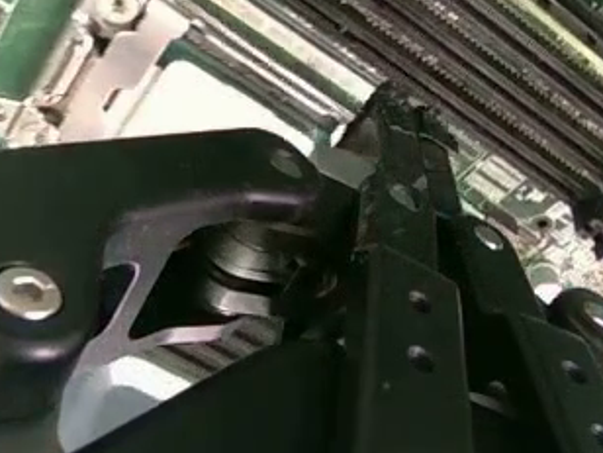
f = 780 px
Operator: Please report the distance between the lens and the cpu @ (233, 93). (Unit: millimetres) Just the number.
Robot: 172
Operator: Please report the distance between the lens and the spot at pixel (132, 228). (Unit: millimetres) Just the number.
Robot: 88
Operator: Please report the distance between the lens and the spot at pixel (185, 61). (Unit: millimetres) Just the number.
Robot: 169
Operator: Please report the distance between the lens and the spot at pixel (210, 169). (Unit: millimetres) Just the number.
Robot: 101
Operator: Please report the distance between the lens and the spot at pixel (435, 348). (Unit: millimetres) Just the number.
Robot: 85
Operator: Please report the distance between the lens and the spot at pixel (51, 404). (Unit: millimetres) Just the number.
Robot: 74
